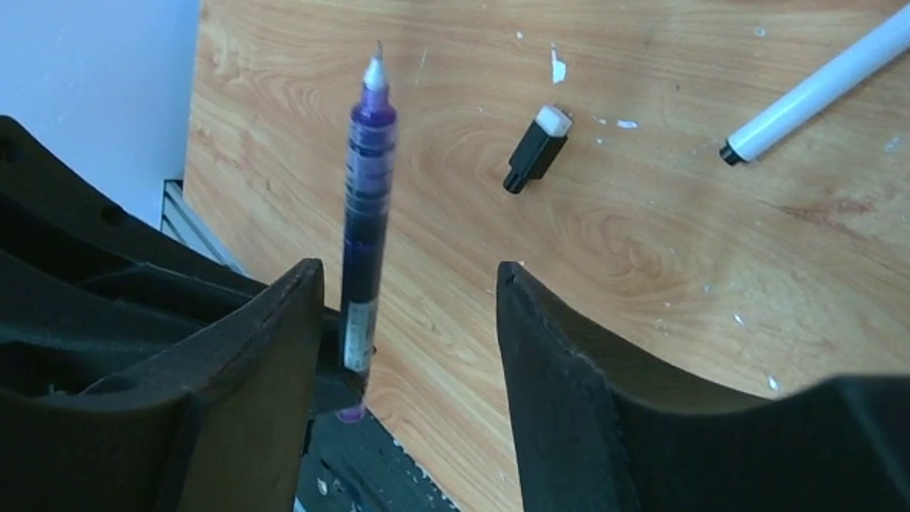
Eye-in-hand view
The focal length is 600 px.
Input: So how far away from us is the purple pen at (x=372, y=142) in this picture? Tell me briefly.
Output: About 11 cm from the camera.
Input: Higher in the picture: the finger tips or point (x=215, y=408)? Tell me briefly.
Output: The finger tips are higher in the picture.
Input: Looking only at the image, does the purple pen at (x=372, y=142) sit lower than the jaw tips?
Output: No.
